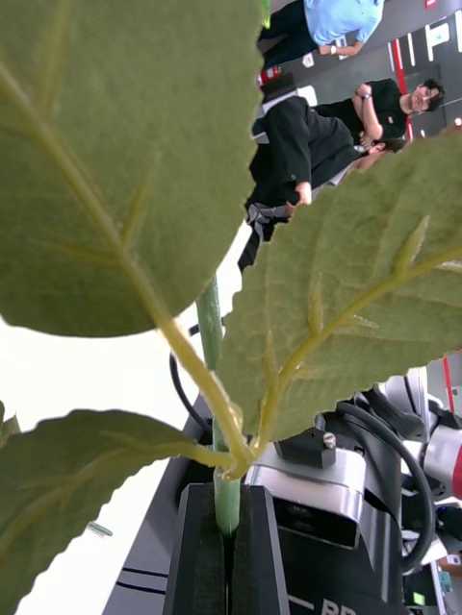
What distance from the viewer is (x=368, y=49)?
4310mm

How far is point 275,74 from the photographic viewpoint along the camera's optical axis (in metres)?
4.519

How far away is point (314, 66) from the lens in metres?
4.455

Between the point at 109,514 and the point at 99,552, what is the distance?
0.040m

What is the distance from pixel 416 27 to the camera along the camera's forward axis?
4.172 meters

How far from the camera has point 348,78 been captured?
4.457 meters

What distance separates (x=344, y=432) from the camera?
0.723 ft

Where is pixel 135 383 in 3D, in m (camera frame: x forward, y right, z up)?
(0.553, -0.138, -0.112)

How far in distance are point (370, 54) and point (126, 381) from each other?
5.184 m

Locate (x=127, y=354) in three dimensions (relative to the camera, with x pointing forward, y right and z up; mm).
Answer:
(551, -148, -68)

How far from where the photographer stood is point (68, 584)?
0.391 metres

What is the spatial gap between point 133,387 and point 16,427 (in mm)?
222

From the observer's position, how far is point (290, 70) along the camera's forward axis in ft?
14.846

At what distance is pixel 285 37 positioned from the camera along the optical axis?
3.817 meters

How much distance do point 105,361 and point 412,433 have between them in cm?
38.6

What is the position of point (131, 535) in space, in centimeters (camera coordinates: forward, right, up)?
(48.4, -12.7, -29.6)

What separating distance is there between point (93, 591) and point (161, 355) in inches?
12.71
